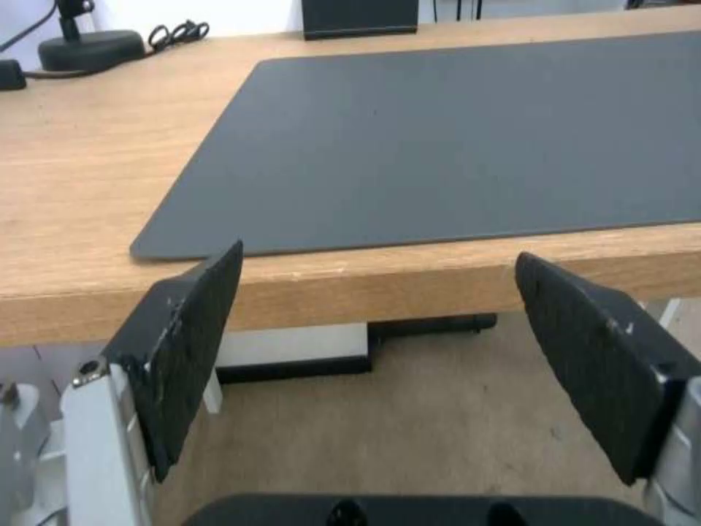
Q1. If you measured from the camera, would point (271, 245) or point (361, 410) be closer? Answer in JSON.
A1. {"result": "point (271, 245)"}

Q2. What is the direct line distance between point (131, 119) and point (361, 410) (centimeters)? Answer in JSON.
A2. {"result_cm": 86.5}

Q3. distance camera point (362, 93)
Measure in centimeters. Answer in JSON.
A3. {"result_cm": 37.4}

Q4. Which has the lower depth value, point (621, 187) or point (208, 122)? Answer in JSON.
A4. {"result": "point (621, 187)"}

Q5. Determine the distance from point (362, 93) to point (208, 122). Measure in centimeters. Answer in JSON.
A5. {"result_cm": 15.5}

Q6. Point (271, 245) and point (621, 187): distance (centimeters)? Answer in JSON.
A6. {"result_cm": 21.5}

